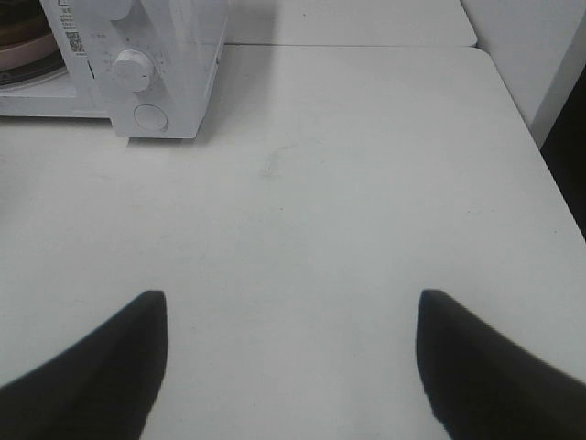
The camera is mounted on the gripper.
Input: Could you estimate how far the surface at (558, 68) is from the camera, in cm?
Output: 51.3 centimetres.
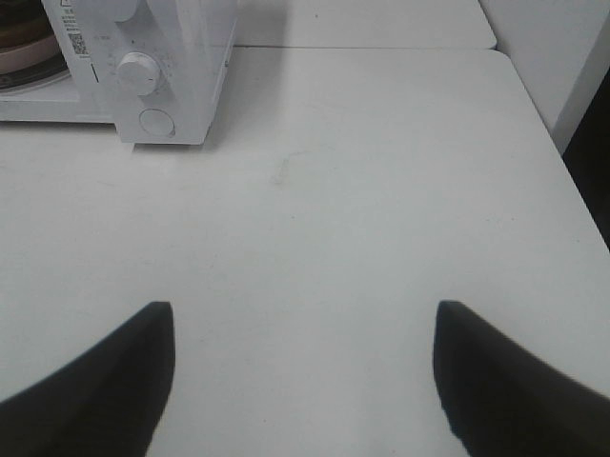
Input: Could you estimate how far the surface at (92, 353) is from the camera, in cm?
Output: 8.7 centimetres.
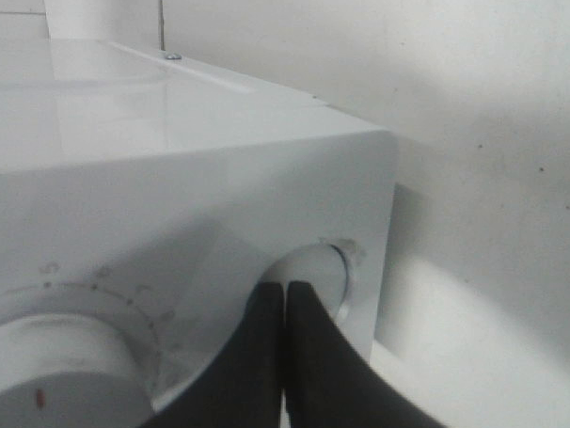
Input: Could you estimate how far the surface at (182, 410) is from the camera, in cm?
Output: 6.7 centimetres.
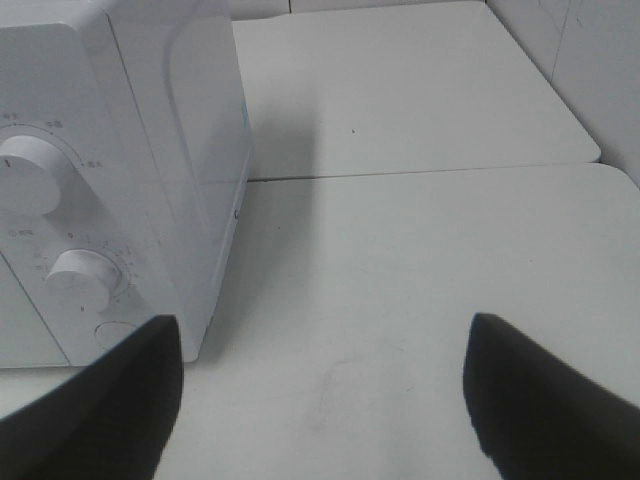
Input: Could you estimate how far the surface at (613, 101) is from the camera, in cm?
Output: 53.9 centimetres.
